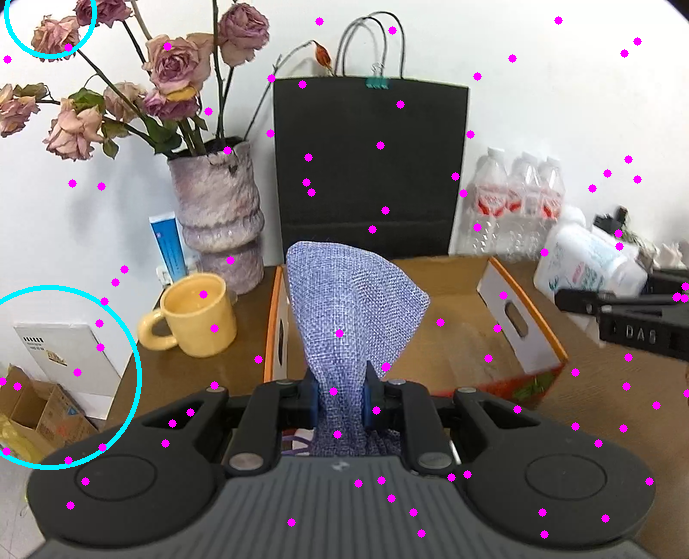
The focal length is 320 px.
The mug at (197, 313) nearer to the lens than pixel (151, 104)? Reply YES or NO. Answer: NO
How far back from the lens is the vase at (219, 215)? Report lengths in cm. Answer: 41.2
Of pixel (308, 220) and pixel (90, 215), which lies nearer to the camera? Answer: pixel (308, 220)
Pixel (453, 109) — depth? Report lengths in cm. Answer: 35.1
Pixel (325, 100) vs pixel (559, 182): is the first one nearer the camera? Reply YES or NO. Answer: YES
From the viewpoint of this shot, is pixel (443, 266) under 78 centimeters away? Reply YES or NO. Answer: YES
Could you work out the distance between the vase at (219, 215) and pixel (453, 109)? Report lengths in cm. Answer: 34.4
